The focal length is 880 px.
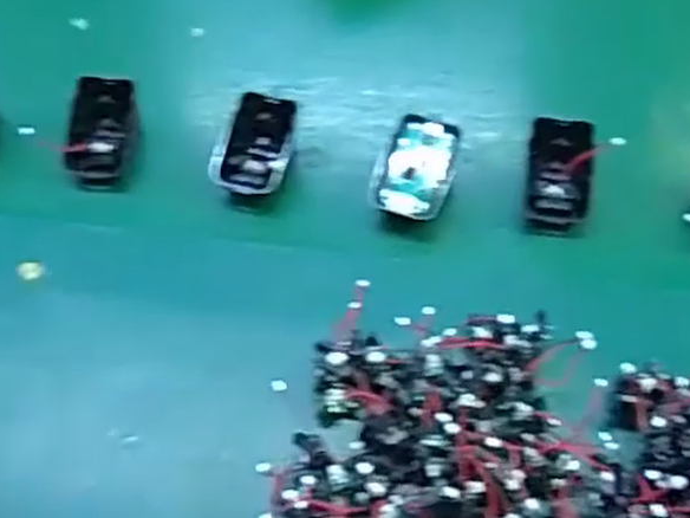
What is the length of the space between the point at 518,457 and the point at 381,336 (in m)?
0.102

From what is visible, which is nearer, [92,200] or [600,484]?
[600,484]

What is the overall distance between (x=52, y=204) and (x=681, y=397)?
1.329 ft

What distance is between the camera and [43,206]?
0.583 meters

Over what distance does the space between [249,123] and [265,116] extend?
0.011 m

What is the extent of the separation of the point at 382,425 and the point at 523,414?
0.075 meters

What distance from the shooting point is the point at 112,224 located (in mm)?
575

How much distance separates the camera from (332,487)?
0.437 meters

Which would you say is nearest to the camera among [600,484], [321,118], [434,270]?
[600,484]

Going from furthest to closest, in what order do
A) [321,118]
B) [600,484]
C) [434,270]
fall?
[321,118] → [434,270] → [600,484]

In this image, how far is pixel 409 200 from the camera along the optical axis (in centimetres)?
56.0

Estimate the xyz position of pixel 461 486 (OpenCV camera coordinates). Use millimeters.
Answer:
(57, 111, 432)

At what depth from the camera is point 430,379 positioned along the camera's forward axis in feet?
1.541

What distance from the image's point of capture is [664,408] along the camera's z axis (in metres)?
0.473

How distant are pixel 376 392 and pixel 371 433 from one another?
3.0 cm

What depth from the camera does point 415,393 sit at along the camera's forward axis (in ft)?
1.548

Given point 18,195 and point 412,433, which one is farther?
point 18,195

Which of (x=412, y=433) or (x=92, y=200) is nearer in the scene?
(x=412, y=433)

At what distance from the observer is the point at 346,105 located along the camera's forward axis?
25.21 inches

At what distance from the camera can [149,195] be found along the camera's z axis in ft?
1.938

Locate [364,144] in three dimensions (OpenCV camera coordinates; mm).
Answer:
(14, -79, 612)

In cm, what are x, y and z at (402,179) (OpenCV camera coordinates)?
(3.7, -5.1, 56.6)

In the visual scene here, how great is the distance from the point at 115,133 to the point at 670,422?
0.402 meters
